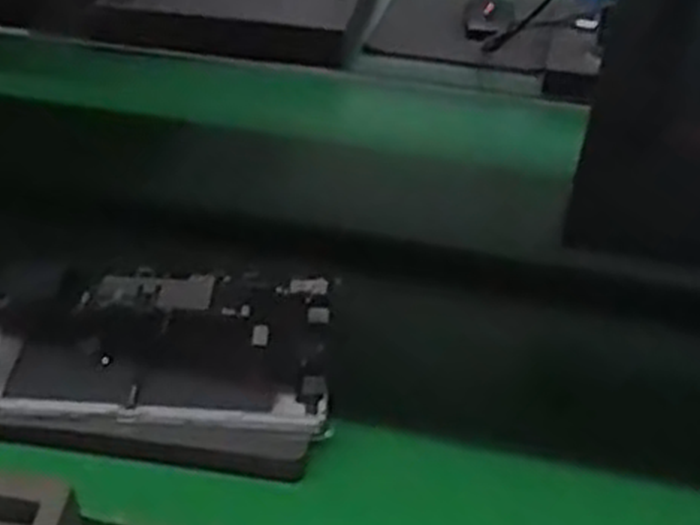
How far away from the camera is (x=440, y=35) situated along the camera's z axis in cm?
114.3

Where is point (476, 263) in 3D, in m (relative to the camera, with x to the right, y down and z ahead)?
(0.100, 0.002, 0.788)

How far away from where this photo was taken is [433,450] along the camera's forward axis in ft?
2.000

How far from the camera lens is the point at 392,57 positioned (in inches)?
43.30

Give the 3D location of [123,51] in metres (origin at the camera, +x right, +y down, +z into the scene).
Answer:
(-0.253, -0.234, 1.083)

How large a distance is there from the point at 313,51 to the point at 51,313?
0.482m

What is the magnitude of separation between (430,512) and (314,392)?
0.106 meters

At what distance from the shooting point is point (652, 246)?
29.95 inches

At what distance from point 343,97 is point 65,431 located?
0.586 metres

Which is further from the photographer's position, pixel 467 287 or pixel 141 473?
pixel 467 287

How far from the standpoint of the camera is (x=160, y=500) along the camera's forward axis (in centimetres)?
57.7

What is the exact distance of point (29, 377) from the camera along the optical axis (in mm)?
634

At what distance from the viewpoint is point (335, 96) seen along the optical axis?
3.550 ft

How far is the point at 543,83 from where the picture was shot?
1.054 metres

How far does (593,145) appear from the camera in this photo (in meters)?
0.717

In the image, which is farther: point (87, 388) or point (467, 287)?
point (467, 287)

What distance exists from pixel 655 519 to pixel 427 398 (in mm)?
290

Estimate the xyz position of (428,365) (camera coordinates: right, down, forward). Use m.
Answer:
(0.066, 0.089, 0.838)

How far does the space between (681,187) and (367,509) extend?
337 mm

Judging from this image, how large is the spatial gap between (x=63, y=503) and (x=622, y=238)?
1.504ft
